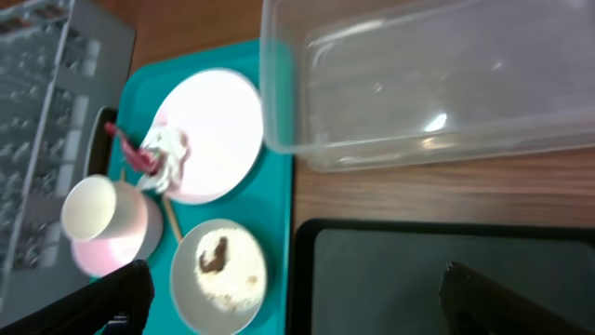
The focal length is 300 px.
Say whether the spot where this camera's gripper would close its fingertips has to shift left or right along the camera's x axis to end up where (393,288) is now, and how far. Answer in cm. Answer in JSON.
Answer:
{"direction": "right", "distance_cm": 9.7}

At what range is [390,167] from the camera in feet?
1.063

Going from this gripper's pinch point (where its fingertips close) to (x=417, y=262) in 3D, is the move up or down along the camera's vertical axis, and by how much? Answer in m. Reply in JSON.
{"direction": "down", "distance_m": 0.059}

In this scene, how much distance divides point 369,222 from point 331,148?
0.114m

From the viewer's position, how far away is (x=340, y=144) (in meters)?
0.240

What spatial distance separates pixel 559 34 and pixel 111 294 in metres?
0.403

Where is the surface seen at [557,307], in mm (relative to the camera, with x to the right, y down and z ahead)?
(217, 117, 248)

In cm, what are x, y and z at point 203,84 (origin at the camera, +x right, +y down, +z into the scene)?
(-13.0, -11.6, 42.7)

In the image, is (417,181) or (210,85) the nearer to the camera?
(417,181)

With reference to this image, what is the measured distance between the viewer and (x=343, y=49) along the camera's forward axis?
371 mm

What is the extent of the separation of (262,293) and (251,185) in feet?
0.417

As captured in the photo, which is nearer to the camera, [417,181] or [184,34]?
[417,181]

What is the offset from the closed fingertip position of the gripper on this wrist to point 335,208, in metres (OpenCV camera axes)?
(0.045, 0.013, 0.242)

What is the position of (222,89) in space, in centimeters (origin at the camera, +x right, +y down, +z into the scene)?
(-10.0, -10.5, 41.6)

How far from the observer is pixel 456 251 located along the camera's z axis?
28.2 cm

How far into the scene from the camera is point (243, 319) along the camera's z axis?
0.323m

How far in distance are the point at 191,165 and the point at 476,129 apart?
1.113 feet

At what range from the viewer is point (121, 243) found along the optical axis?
1.383 ft

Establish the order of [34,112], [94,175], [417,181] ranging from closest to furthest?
[417,181] < [94,175] < [34,112]

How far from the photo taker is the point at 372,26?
1.188 ft

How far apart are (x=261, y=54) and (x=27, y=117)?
0.549m

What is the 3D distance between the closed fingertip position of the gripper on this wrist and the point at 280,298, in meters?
0.265

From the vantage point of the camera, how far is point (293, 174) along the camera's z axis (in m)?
0.365

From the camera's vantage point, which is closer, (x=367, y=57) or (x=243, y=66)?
(x=367, y=57)

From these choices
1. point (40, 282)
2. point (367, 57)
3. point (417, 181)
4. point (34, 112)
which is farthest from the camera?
point (34, 112)

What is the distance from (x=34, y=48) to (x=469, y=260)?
790 millimetres

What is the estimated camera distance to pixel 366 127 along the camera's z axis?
34.1 cm
